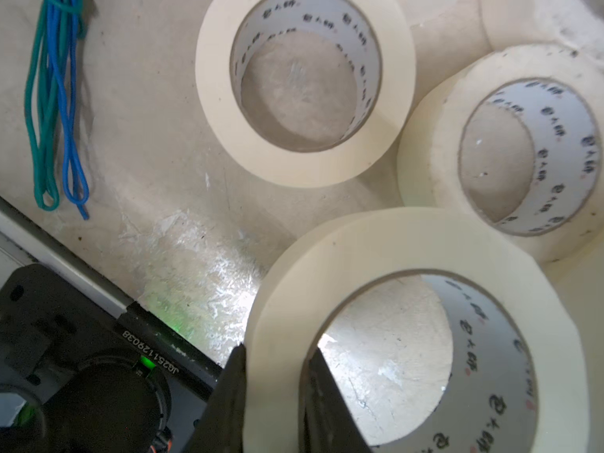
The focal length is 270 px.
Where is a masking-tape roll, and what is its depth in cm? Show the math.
Pixel: (350, 12)
Endpoints: (196, 83), (414, 83)
Apparent size = 414 - 196 = 218 px
Physical size: about 11.4 cm
Depth = focal length * physical size / apparent size = 270 * 11.4 / 218 = 14.1 cm
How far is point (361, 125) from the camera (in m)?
0.141
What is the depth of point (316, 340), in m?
0.080
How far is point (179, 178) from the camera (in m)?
0.176
